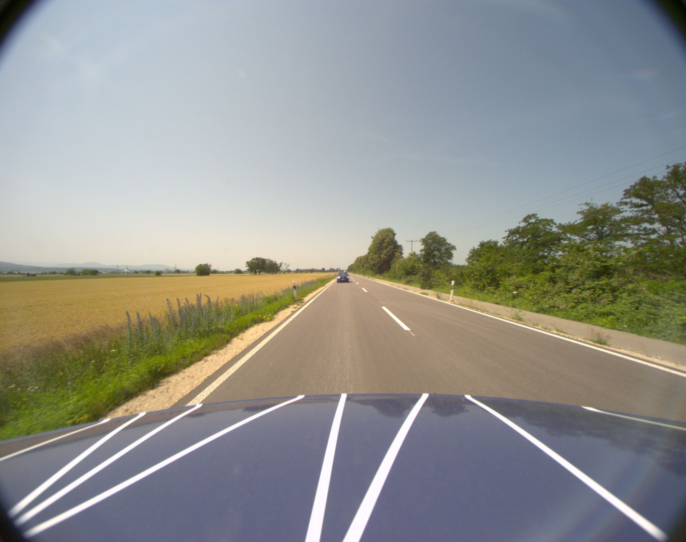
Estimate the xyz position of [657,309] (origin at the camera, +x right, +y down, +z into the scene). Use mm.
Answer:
(11005, 1269, 8456)

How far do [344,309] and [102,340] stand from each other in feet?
24.2

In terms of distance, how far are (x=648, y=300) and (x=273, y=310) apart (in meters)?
13.1

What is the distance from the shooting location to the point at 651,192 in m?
25.7

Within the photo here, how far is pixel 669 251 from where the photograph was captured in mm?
22831

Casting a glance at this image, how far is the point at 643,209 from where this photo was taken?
82.1 feet

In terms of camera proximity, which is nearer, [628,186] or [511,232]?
[628,186]

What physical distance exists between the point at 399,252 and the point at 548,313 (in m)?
64.1

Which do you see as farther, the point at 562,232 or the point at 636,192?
the point at 562,232

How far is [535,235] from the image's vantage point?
4493 centimetres

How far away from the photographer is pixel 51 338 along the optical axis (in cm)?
838

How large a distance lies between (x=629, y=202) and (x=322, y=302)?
3849 cm

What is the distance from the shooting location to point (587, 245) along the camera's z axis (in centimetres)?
1188

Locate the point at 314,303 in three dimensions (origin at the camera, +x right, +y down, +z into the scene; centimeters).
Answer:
(-158, 158, 1257)

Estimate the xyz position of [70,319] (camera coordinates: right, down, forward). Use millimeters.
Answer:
(-13530, 2262, 11905)

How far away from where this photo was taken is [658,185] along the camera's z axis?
80.9ft

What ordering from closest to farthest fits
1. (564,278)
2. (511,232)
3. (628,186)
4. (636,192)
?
1. (564,278)
2. (636,192)
3. (628,186)
4. (511,232)

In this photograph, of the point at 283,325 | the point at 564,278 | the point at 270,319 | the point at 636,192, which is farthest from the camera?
the point at 636,192

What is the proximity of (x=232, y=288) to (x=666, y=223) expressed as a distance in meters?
49.9

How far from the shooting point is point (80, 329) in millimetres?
9529

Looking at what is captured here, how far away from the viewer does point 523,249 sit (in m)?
40.4

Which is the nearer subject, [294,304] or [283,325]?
[283,325]

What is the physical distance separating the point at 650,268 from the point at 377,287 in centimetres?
2817
